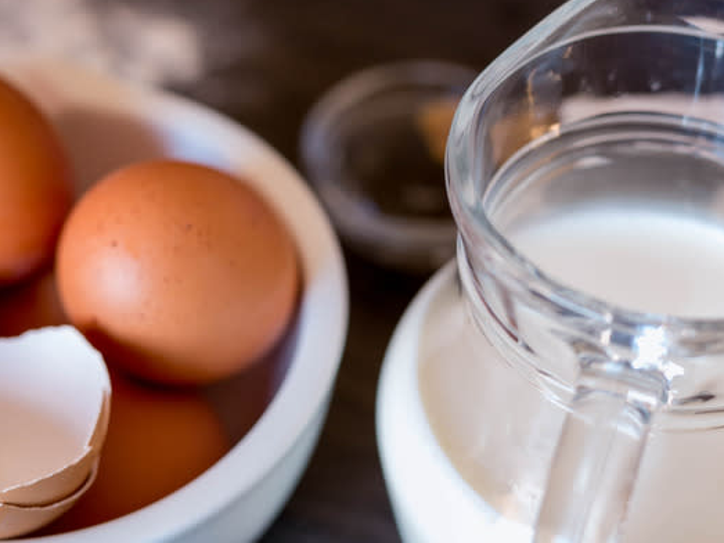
Estimate depth: the small glass dish. Answer in cm. A rough figure will do.

42

What's farther from the viewpoint: the brown egg at (176, 272) or the jug rim at (640, 319)?

brown egg

Can I get the width of the brown egg at (176, 272) in cm? A rough figure will do.

5

